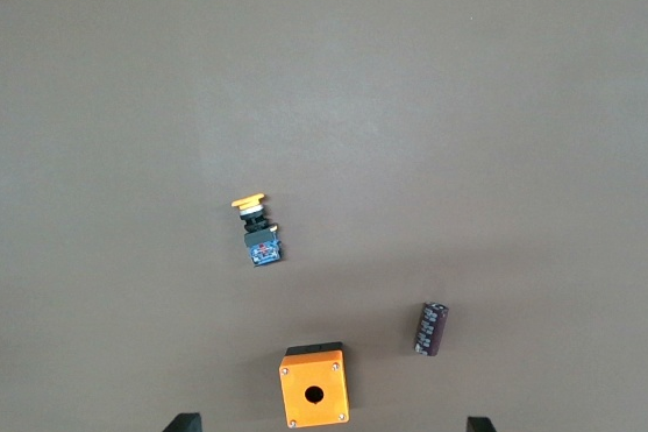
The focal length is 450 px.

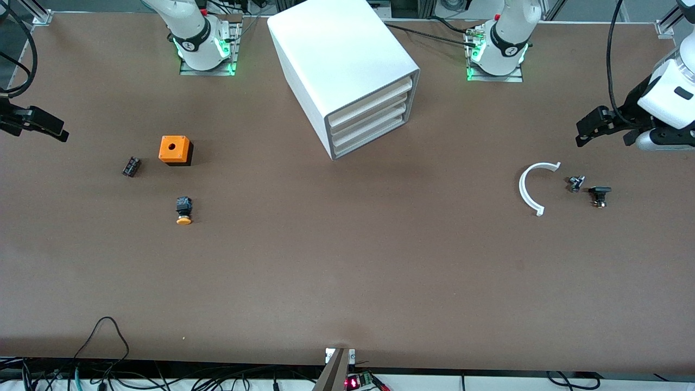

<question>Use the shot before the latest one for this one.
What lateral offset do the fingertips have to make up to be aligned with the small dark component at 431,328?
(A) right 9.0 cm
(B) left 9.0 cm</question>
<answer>(A) right 9.0 cm</answer>
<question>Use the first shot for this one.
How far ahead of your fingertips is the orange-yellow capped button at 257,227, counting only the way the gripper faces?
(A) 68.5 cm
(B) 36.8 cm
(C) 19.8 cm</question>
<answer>(B) 36.8 cm</answer>
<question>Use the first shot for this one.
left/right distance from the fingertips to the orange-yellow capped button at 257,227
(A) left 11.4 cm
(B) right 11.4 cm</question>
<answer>(A) left 11.4 cm</answer>
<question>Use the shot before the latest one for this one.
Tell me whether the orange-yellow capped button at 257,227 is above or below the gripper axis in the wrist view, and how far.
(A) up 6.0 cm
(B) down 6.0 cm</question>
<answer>(A) up 6.0 cm</answer>
